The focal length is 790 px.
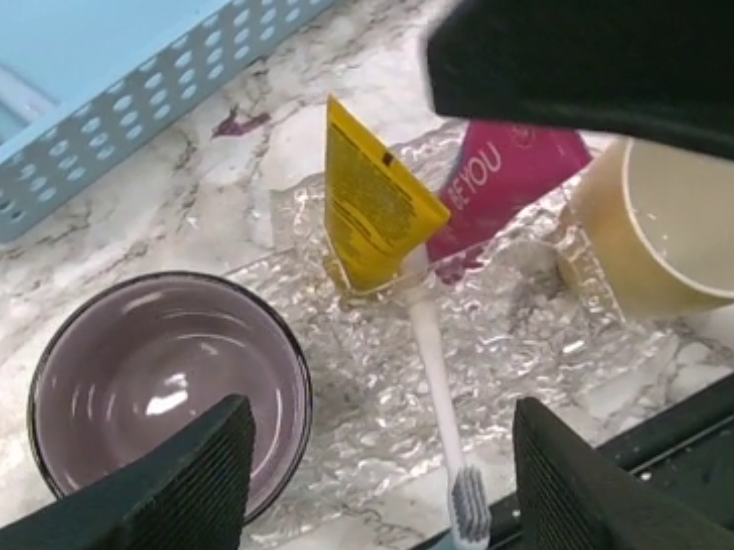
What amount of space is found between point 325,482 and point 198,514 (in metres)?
0.24

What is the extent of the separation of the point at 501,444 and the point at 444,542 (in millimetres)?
51

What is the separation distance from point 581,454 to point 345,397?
248 millimetres

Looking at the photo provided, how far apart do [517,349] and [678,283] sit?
0.352ft

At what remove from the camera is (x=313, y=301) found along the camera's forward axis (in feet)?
1.18

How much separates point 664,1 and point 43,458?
227mm

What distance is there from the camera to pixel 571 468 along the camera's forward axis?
0.339 ft

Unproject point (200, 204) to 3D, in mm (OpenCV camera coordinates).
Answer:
(-75, -32, 366)

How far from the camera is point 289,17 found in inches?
14.39

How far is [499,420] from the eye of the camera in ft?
1.17

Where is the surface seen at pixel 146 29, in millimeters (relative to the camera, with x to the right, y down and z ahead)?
(-102, -113, 378)

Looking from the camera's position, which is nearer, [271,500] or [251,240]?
[271,500]

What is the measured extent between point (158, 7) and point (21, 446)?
208 millimetres

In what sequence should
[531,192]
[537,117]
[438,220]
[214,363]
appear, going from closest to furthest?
[537,117] < [438,220] < [531,192] < [214,363]

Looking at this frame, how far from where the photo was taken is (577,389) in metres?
0.36

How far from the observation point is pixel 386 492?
34.6 cm

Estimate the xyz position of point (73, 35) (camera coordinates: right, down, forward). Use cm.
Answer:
(-13.3, -10.9, 37.4)

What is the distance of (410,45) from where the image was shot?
0.40m

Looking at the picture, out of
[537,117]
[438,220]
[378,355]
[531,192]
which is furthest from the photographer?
[378,355]

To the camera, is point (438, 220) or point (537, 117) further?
point (438, 220)

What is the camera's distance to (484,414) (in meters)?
0.36

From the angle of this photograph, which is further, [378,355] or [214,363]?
[378,355]

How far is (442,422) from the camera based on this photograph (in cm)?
25.6
